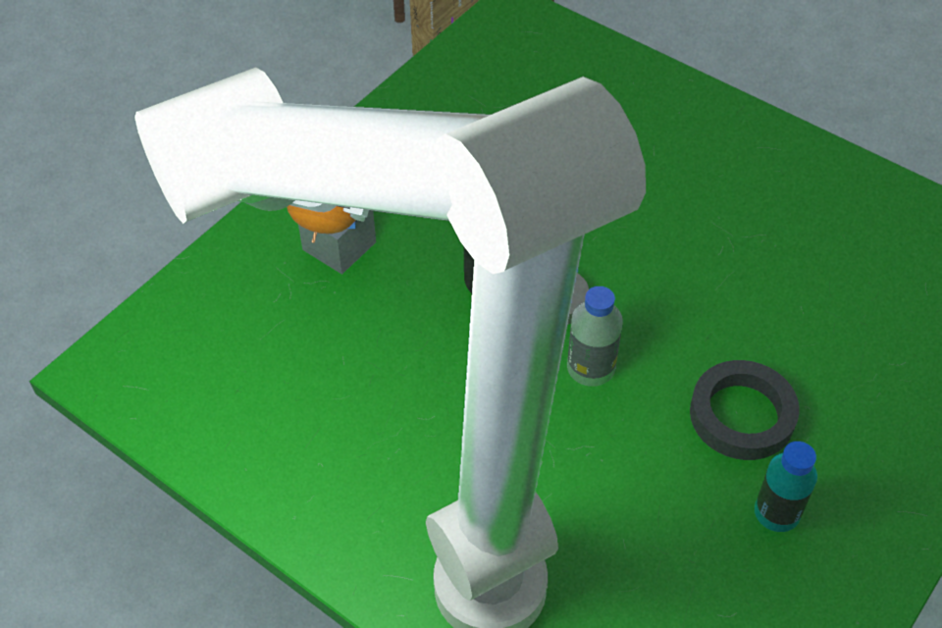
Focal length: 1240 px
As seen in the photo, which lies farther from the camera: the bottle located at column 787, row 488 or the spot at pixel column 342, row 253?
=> spot at pixel column 342, row 253
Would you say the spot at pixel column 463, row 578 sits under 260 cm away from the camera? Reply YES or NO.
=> YES
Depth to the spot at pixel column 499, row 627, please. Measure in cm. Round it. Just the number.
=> 116
